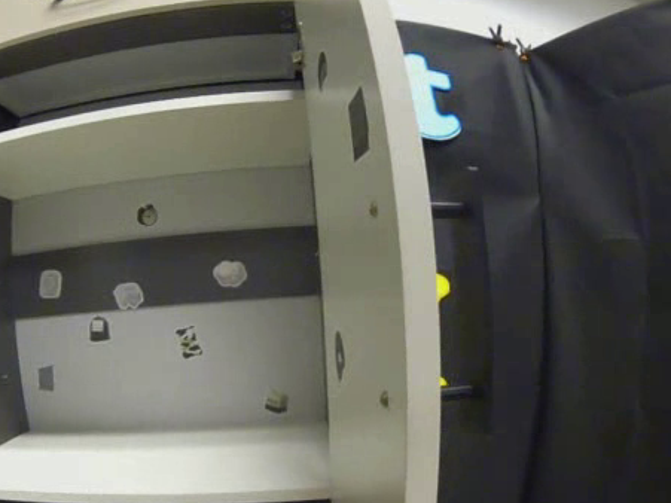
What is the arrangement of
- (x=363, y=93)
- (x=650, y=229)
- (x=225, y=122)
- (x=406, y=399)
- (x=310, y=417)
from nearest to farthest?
1. (x=406, y=399)
2. (x=363, y=93)
3. (x=225, y=122)
4. (x=310, y=417)
5. (x=650, y=229)

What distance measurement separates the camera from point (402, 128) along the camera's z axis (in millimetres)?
199

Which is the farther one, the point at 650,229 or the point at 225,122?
the point at 650,229

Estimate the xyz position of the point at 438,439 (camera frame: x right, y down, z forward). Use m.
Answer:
(0.046, 0.087, 0.184)

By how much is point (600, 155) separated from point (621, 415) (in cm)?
67.9

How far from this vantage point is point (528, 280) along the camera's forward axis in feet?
3.640

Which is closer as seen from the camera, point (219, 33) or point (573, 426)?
point (219, 33)

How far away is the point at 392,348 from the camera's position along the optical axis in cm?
20.8

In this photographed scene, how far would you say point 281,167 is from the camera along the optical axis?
75.4 centimetres

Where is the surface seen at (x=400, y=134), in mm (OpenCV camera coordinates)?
(28, -57, 199)

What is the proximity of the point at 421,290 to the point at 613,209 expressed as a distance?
1008 millimetres

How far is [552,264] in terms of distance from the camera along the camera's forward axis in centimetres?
112.1

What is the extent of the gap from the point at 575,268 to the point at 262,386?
0.810 m

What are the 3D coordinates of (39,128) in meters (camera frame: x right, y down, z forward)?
(-0.326, -0.183, 0.462)

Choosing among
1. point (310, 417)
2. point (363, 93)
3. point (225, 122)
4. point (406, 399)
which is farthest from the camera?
point (310, 417)

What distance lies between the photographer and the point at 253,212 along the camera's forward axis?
73.7 centimetres

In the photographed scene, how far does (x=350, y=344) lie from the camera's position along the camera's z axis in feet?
1.005

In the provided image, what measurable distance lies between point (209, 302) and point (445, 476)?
0.746 metres

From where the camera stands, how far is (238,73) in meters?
0.728

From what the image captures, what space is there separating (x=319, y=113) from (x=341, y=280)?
17.2 centimetres

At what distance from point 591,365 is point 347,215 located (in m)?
0.953

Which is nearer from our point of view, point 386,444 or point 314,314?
point 386,444

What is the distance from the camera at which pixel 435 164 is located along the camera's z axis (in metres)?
1.099
